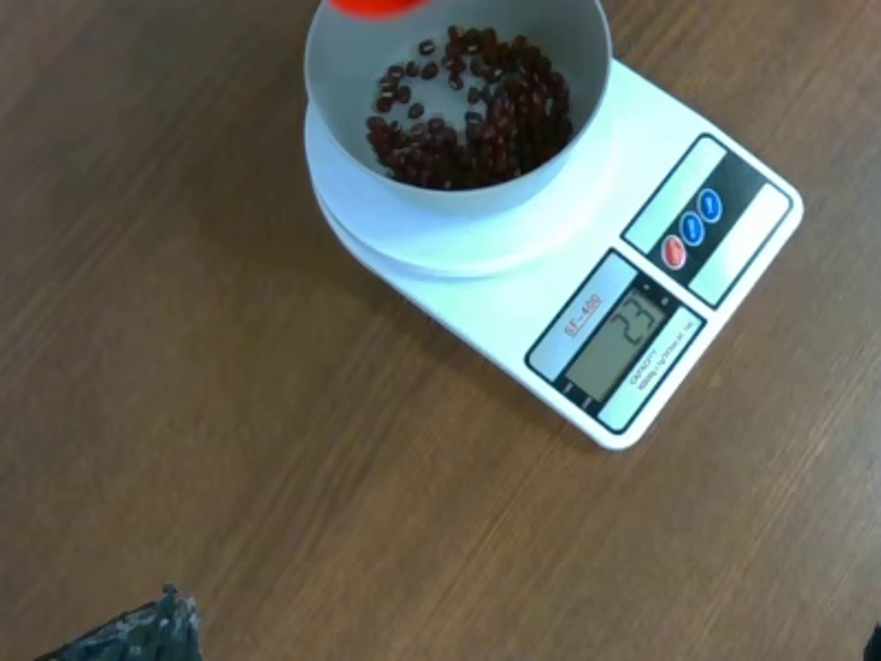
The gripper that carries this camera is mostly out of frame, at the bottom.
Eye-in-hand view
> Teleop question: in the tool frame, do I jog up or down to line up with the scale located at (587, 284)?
To aim directly at the scale located at (587, 284), the end effector must shift, in its own frame, down.
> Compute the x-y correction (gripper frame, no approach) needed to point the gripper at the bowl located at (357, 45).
The sideways and vertical offset from the gripper's axis to the bowl located at (357, 45) is 7.9 cm left and 7.4 cm up.
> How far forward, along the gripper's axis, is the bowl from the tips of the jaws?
About 26.8 cm.
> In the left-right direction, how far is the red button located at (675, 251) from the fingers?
6.2 cm right to line up with the red button located at (675, 251).
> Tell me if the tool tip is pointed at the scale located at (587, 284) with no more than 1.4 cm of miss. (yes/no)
No.
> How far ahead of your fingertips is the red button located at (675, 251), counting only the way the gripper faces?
25.4 cm.
